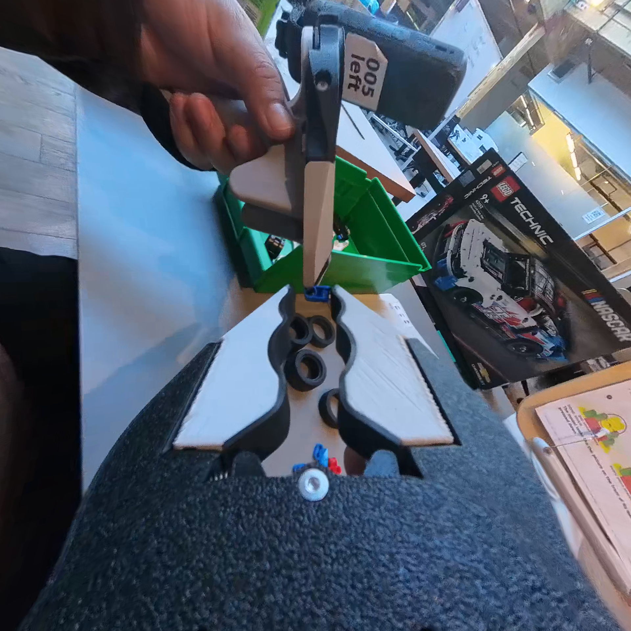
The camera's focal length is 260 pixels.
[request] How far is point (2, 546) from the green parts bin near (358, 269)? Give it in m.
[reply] 0.386 m
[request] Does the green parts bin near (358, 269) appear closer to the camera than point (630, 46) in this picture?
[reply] yes
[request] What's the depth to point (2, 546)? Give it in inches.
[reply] The depth is 7.2 in.
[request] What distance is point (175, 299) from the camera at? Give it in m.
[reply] Maybe 0.258 m.
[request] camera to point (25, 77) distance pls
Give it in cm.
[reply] The camera is 108.1 cm from point (25, 77).
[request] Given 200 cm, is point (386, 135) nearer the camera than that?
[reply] no
